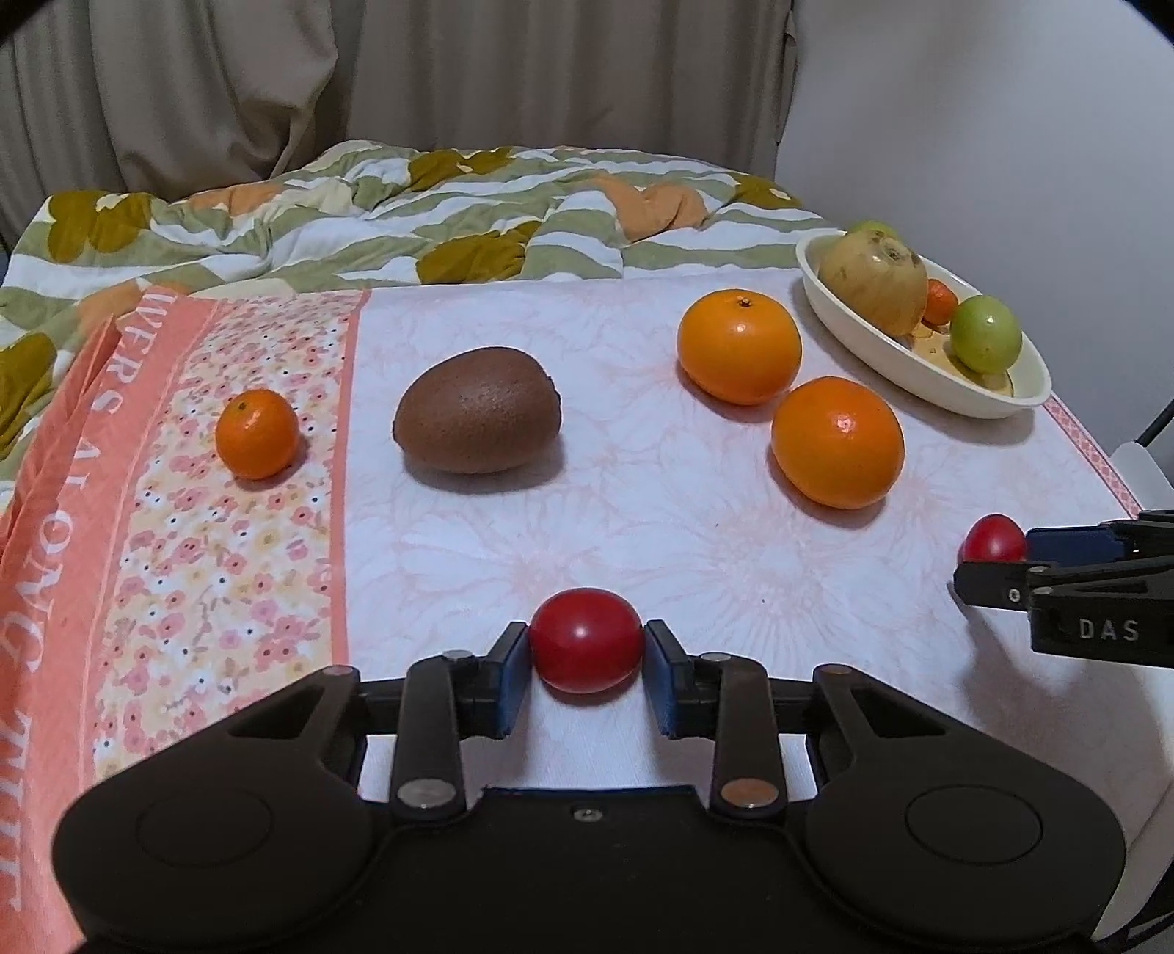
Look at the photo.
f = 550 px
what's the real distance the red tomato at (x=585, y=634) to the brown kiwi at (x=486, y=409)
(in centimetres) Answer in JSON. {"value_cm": 9.0}
